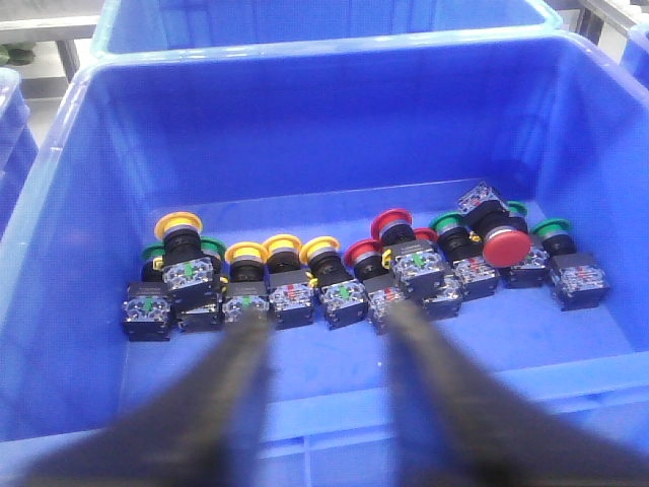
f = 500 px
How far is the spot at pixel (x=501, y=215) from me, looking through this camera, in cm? Its depth is about 42.8 centimeters.
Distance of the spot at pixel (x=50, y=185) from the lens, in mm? 299 millimeters or so.
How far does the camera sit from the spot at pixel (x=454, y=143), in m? Somewhere near 0.506 meters.
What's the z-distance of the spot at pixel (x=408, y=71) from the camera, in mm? Approximately 441 millimeters.
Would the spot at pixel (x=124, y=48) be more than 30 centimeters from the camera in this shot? yes
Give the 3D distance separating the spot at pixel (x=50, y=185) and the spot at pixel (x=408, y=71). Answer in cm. Around 29.8 centimeters.
